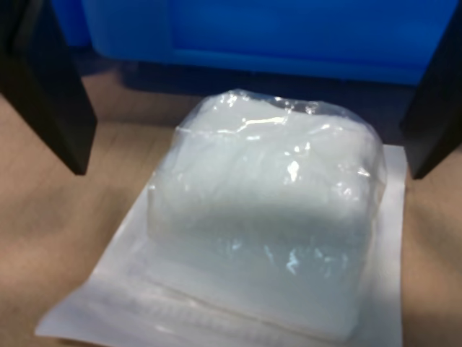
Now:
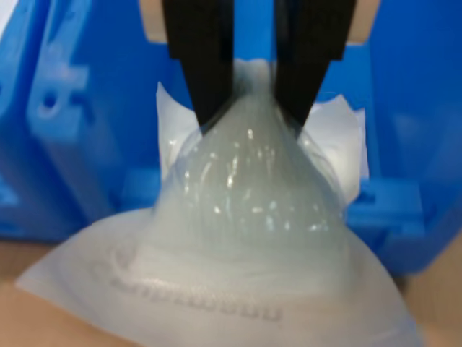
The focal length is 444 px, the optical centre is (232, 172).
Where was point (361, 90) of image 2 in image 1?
out of view
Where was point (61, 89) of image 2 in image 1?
out of view
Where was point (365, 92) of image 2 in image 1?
out of view
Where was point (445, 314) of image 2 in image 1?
out of view
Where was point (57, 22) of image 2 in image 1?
out of view
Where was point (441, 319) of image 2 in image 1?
out of view
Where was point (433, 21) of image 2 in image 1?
out of view
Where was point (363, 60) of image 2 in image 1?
out of view
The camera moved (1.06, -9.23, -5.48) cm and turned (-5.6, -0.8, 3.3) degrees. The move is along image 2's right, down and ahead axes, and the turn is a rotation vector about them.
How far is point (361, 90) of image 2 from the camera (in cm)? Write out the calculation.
Same point in image 1: out of view, so can't triangulate
Estimated depth ≈ 27.9 cm
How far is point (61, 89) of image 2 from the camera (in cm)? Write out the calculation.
Same point in image 1: out of view, so can't triangulate
Estimated depth ≈ 13.6 cm
